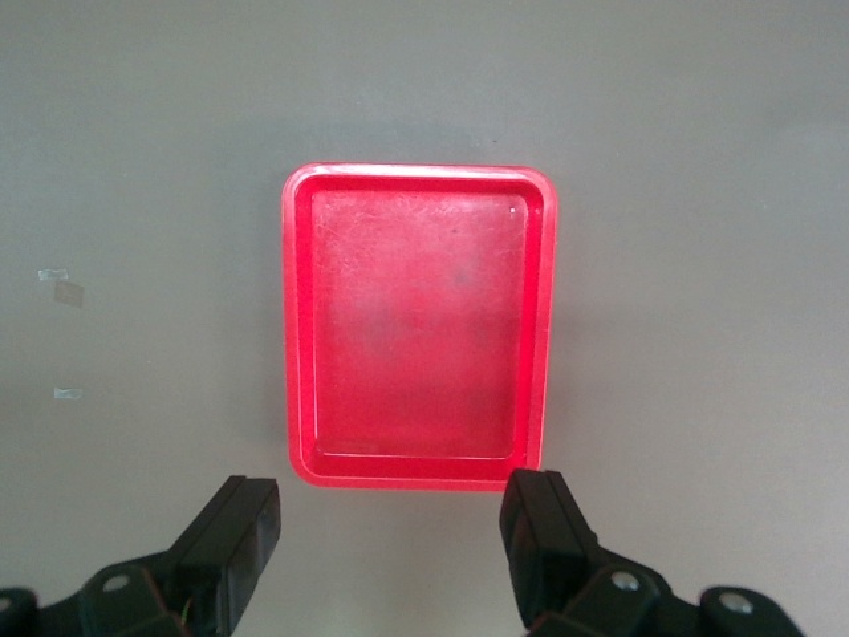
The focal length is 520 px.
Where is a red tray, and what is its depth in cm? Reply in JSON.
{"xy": [418, 173], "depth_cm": 49.1}
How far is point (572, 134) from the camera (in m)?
0.503
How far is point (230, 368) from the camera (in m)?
0.553
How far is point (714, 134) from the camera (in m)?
0.501
